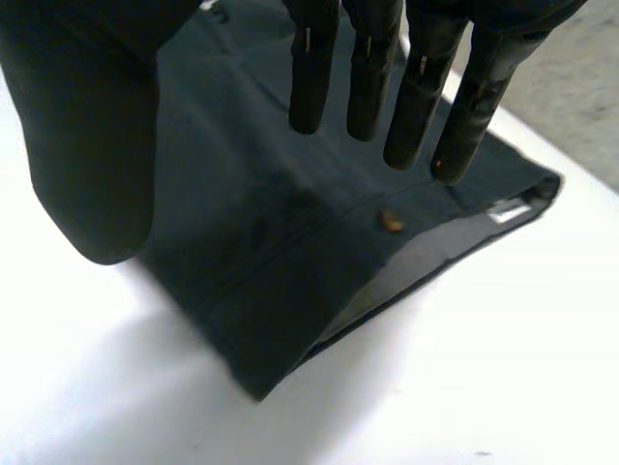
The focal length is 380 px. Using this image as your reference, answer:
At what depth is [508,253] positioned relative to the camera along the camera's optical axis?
30.7 centimetres

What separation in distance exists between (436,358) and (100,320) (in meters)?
0.17

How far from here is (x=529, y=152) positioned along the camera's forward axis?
0.55m

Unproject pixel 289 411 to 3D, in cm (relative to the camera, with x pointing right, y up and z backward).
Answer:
(-0.7, -7.7, -16.1)

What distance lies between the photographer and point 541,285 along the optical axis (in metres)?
0.29

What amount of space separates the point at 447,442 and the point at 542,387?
8.6 cm

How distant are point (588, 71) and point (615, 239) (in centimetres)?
29.6

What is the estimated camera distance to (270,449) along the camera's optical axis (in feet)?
0.48

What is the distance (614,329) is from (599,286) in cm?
5.1

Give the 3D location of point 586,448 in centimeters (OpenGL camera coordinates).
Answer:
(14.9, -11.6, -20.1)

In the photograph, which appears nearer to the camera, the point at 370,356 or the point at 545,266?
the point at 370,356

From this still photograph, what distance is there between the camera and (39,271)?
0.17 m

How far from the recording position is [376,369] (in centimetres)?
18.6

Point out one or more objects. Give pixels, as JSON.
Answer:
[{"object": "small button", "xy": [390, 222]}]

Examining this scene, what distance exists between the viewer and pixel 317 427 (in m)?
0.16

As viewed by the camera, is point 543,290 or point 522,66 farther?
point 522,66

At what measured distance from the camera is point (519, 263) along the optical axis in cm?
30.3
